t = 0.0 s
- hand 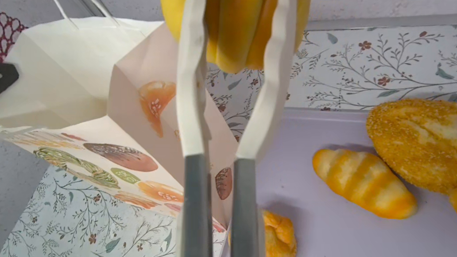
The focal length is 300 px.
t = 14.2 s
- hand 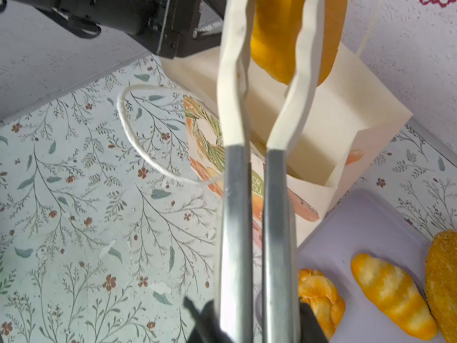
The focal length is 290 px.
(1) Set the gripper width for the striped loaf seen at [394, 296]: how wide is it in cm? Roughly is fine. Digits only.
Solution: 6
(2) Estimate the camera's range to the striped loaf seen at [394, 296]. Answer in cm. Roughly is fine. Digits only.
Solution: 39
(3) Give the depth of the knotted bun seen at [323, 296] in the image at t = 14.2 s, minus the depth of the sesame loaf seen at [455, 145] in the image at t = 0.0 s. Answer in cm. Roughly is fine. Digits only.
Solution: 7
